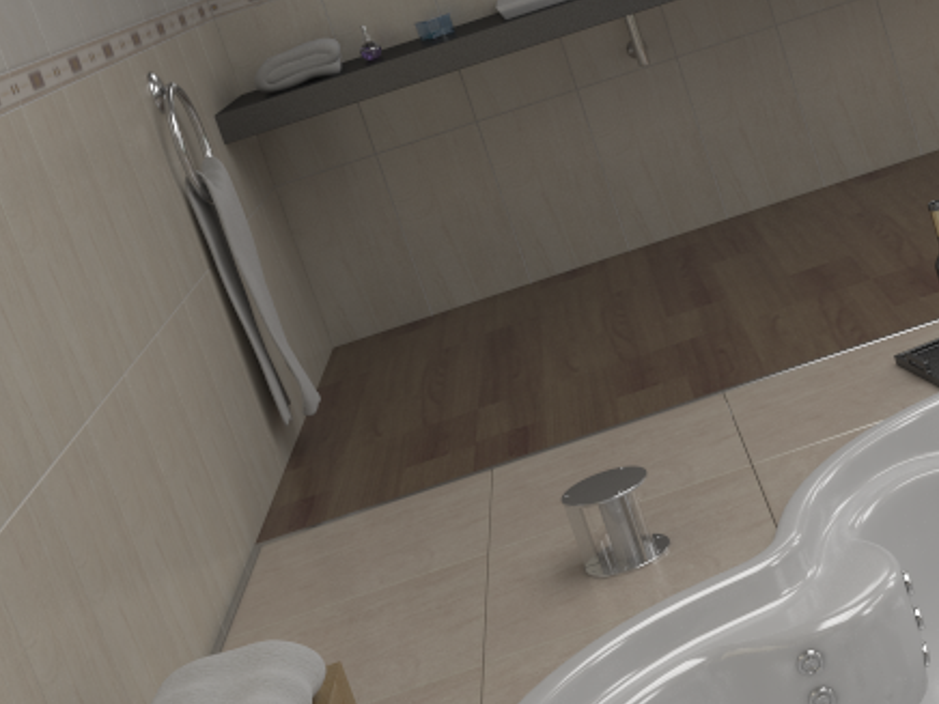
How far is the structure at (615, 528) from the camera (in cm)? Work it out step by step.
Edges: (599, 472), (631, 572)
True size ≈ 17.5 cm
Size in the image = √((631 - 599)² + (572 - 472)²) = 105 px
Focal length ≈ 1910 px
Distance = focal length · true size / size in the image = 1910 · 17.5 / 105 = 318.3 cm
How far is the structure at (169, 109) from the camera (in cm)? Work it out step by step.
Edges: (155, 72), (208, 201)
True size ≈ 32.0 cm
Size in the image = √((208 - 155)² + (201 - 72)²) = 139 px
Distance = focal length · true size / size in the image = 1910 · 32.0 / 139 = 439.7 cm
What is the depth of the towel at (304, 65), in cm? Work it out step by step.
Edges: (256, 78), (341, 51)
True size ≈ 24.2 cm
Size in the image = √((341 - 256)² + (78 - 51)²) = 89 px
Distance = focal length · true size / size in the image = 1910 · 24.2 / 89 = 519.3 cm
